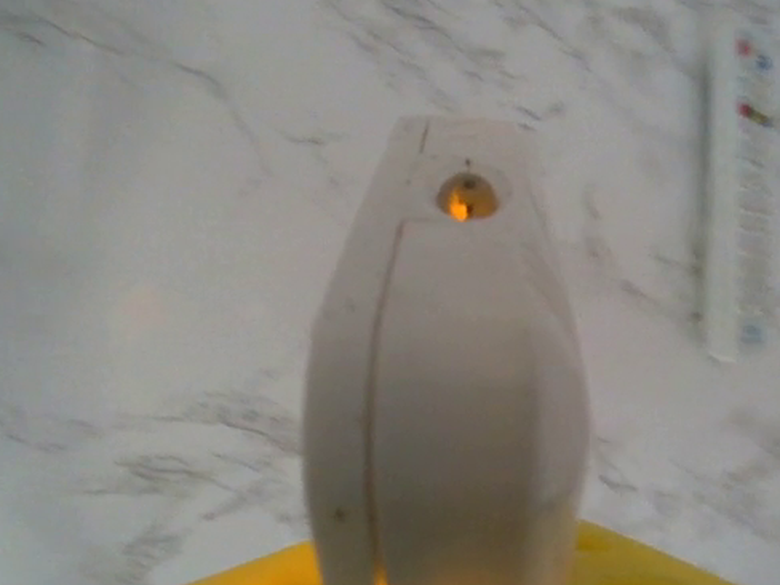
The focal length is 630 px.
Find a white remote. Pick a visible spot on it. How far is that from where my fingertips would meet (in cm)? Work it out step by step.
Where the fingertips would meet: pixel (467, 545), depth ≈ 9.5 cm
White remote: pixel (739, 202), depth ≈ 33.6 cm
Forward = object depth - fingertip depth = 33.6 - 9.5 = 24.1 cm
Right of the fingertips ≈ 14.9 cm
Down from the fingertips ≈ -11.0 cm
Straight-line distance = sqrt(forward^2 + right^2 + down^2) = sqrt(24.1^2 + 14.9^2 + (-11.0)^2) = 30.4 cm
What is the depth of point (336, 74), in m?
0.243
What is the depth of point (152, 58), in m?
0.210
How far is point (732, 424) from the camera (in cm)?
39.6
